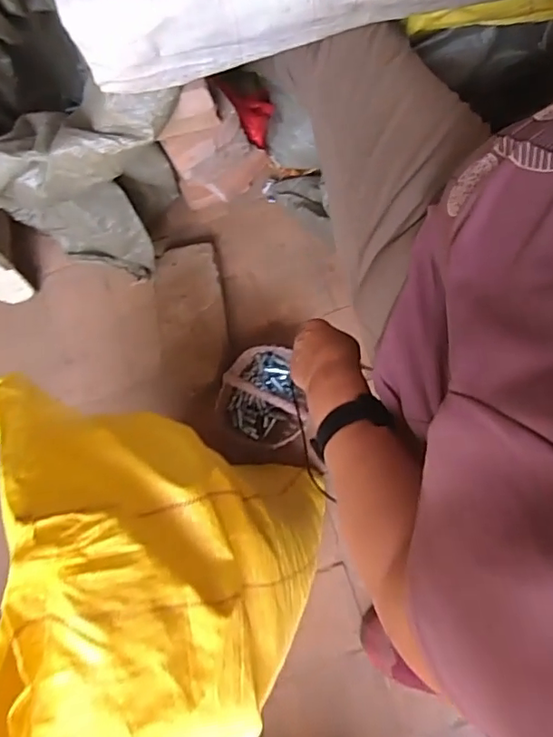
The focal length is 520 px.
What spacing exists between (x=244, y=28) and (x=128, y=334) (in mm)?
573

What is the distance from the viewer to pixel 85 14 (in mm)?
409

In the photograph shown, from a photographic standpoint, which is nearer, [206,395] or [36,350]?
[206,395]

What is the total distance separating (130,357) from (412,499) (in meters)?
0.60

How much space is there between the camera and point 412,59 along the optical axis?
492 mm

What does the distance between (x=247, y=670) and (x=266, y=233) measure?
62.8 cm

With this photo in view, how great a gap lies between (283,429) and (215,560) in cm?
34.1

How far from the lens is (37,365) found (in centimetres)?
90.6

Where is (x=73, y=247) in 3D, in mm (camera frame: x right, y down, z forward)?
(-343, -220, 869)

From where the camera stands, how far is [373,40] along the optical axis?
0.50 m

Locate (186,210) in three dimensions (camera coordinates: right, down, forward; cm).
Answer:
(-16.4, -29.8, 90.9)

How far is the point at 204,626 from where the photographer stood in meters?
0.50

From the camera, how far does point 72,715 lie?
0.44 meters

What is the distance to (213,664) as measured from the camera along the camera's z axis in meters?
0.50

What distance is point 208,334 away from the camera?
0.84 metres

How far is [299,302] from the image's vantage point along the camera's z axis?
0.90m

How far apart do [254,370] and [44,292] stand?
15.83 inches

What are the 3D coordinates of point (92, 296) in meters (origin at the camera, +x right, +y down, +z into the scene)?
(-0.321, -0.142, 0.916)

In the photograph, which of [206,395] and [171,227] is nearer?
[206,395]

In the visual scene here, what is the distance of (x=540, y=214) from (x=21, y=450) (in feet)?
1.34

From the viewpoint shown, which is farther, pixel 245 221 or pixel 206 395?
pixel 245 221
